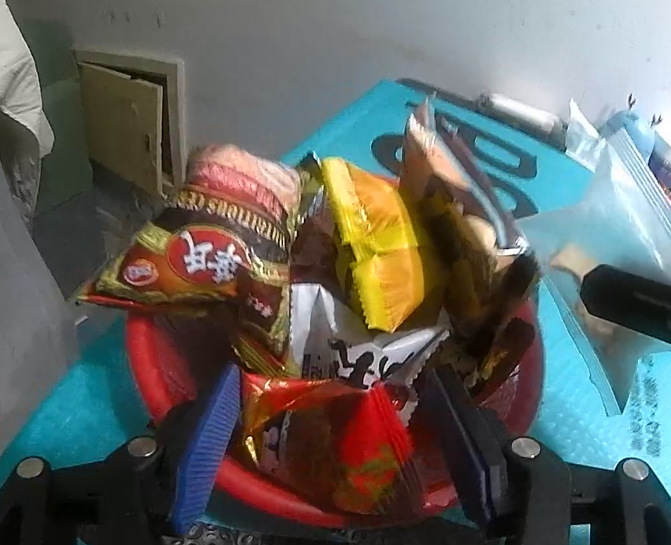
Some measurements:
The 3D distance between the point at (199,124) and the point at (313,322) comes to 30.9 inches.
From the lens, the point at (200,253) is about 4.5 inches away.
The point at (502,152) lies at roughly 16.2 inches from the camera.
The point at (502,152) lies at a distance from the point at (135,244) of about 16.2 inches.
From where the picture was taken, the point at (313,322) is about 5.2 inches away.
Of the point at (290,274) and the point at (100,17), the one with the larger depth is the point at (100,17).
